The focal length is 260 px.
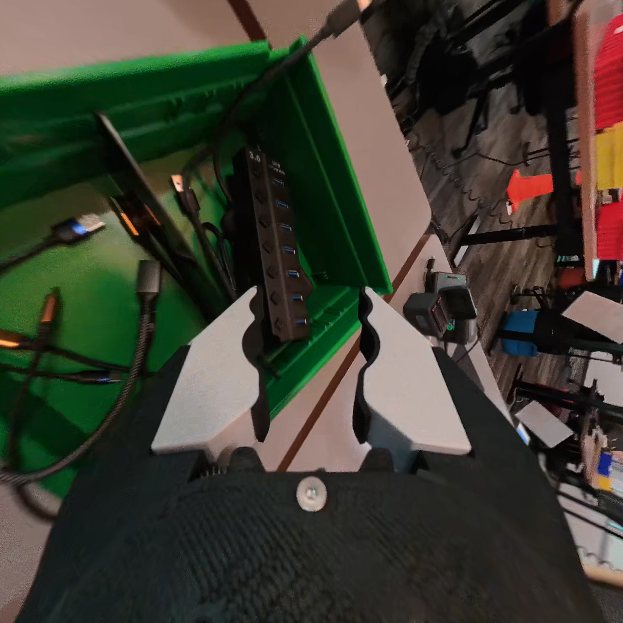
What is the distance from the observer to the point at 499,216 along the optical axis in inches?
99.69

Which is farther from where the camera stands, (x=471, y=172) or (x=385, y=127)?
(x=471, y=172)

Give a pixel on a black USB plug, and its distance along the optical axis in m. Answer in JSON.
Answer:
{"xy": [178, 183], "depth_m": 0.227}

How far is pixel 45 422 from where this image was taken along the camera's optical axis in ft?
0.579

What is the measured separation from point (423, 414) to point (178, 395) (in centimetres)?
6.7

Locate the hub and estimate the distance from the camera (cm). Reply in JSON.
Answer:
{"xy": [276, 242], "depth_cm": 22.7}

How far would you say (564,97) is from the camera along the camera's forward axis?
41.50 inches

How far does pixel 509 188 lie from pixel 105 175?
338.6 cm

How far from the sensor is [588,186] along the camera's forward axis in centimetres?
115.0

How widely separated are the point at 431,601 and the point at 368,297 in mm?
95

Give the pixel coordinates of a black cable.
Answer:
(311,45)

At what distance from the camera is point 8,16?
166 millimetres

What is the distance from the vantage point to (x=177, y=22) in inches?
8.68

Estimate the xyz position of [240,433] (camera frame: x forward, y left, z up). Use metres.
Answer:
(0.068, 0.019, -0.032)

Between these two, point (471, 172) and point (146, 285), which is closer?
point (146, 285)

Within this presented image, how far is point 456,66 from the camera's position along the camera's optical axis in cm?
139.7

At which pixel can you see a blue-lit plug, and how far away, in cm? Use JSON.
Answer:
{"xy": [77, 229], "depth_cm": 18.8}

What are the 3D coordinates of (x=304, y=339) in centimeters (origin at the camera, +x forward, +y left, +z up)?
(24.7, 0.6, -2.7)

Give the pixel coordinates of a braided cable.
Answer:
(148, 276)

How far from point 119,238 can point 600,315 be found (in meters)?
3.304

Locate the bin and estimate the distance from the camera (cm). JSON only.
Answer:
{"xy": [135, 87], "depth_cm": 13.7}

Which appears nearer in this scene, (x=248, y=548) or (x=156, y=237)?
(x=248, y=548)

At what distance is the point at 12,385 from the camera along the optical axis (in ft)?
0.569
